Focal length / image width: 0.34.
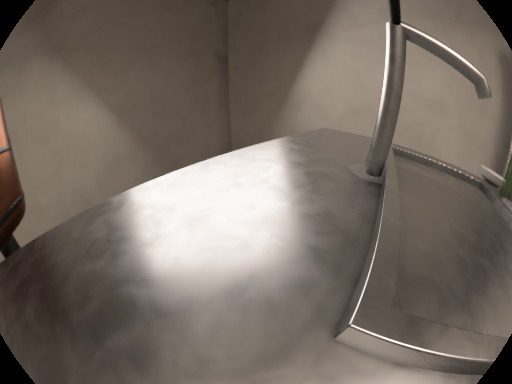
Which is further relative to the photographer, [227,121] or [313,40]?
[227,121]

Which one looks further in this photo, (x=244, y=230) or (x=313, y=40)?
(x=313, y=40)

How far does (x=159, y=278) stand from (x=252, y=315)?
0.110 metres

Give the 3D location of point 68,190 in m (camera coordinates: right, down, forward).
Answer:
(-2.212, -0.018, 1.229)

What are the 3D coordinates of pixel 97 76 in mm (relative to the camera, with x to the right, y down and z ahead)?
(-1802, -1313, 1100)

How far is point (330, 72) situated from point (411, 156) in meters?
1.462

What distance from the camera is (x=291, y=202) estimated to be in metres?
0.300

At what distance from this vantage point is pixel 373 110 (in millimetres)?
1380

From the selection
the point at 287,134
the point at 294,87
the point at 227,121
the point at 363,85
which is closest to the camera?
the point at 363,85

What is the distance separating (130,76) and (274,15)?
78.18 inches

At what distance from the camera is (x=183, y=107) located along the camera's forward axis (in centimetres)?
217.6

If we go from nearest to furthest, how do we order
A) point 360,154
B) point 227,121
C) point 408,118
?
1. point 360,154
2. point 408,118
3. point 227,121

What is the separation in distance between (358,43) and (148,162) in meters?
2.892

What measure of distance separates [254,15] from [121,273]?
9.828 ft

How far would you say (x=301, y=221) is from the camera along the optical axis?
253 mm

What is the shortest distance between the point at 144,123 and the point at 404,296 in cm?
253.5

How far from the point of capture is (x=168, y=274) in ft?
0.549

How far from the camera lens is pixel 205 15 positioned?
1686 millimetres

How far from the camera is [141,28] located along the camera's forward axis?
1182 millimetres

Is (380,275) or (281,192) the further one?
(281,192)

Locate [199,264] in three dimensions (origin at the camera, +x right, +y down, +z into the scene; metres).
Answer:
(-0.065, 0.083, 0.184)

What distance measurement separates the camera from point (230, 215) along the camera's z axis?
270 mm

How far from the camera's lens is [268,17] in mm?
1528
